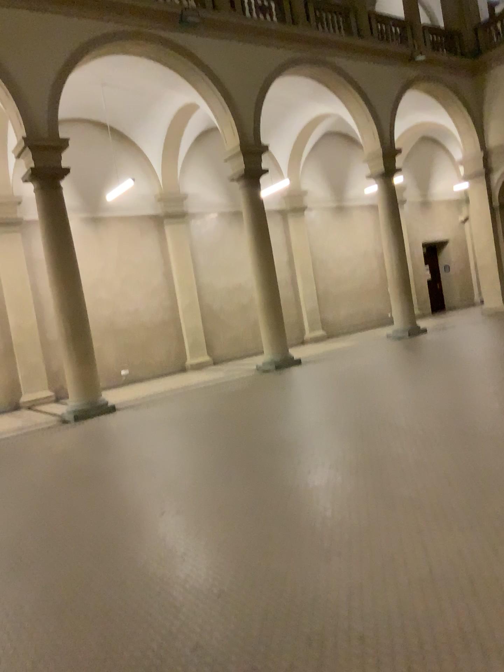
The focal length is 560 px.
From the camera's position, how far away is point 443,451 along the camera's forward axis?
4566mm

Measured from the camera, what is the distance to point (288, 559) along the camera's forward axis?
315cm

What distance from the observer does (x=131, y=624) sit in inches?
107

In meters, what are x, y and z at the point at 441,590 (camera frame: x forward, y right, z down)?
(2.60, 0.89, 1.22)

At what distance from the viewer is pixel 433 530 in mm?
3246

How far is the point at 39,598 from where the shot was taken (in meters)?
3.13

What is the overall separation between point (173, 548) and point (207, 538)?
23 centimetres

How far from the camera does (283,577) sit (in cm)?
295

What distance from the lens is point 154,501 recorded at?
4.54 meters

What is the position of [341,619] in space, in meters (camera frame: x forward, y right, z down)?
(2.49, 0.40, 1.30)

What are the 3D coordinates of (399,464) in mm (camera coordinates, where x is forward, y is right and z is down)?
(4461, 1183, 1086)

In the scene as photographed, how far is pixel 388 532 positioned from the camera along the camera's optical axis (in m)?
3.30

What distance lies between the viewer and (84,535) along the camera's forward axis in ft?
13.1

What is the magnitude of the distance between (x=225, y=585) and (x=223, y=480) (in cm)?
182
